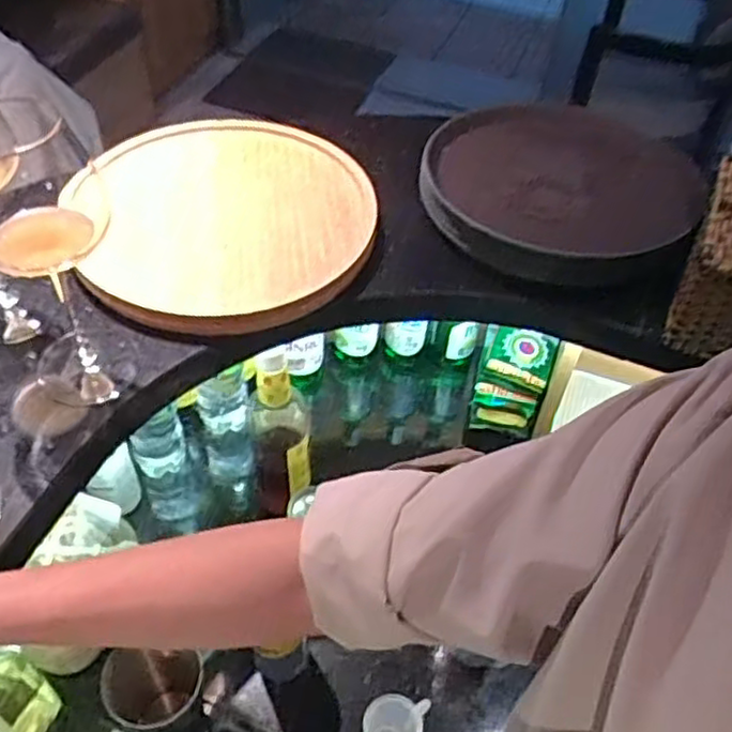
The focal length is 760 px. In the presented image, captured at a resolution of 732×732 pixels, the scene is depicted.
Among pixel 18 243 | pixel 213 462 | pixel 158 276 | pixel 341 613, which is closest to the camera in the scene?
pixel 341 613

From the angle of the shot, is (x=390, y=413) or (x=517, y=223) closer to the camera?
(x=517, y=223)

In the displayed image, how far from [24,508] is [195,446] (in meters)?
0.41

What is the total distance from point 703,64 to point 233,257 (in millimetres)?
1464

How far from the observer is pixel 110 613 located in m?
0.44

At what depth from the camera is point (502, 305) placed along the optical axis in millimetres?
676

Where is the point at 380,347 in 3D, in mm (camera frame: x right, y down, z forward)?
(19, -24, 983)

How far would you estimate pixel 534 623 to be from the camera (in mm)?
380

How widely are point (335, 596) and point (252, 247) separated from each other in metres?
0.34

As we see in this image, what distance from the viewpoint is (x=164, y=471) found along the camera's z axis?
35.28 inches

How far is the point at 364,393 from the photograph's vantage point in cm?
103.9

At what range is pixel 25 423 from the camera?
2.356 ft

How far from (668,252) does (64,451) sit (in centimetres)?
50.3

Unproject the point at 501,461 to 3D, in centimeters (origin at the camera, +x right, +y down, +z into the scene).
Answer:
(6.9, 4.9, 38.3)

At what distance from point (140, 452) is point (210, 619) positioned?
449 mm

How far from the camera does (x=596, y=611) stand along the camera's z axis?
0.33m

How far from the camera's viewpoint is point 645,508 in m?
0.30

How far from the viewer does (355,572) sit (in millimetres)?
402

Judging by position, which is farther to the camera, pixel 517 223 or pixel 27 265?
pixel 517 223

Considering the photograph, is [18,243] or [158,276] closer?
[18,243]

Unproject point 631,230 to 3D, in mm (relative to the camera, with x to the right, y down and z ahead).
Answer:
(249, -127, 706)

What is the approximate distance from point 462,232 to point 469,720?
0.47 m

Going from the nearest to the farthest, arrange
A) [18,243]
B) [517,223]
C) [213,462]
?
[18,243] → [517,223] → [213,462]
